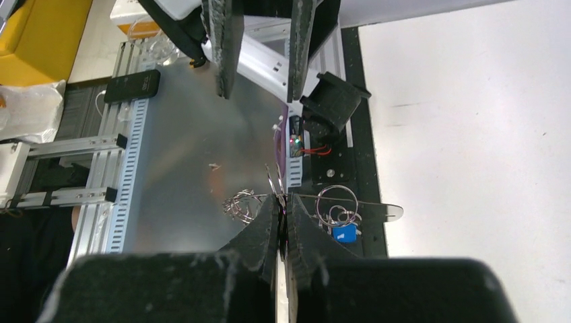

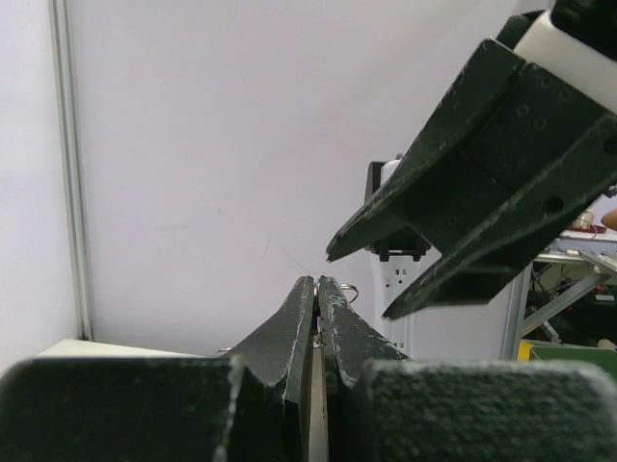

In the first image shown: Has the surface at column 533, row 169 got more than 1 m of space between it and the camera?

Nope.

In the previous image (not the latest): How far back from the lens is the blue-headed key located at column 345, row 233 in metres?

0.486

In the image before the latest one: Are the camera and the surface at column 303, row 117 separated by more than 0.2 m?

Yep.

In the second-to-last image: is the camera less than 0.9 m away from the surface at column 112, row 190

Yep.

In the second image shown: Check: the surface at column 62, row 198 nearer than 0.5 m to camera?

Nope.

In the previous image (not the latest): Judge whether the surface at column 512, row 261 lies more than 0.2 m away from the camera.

Yep.

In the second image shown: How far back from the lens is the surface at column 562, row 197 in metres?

0.168

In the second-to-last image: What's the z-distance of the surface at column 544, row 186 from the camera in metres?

0.451

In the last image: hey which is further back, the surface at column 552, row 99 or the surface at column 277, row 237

surface at column 277, row 237

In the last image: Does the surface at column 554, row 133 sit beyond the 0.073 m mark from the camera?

Yep.

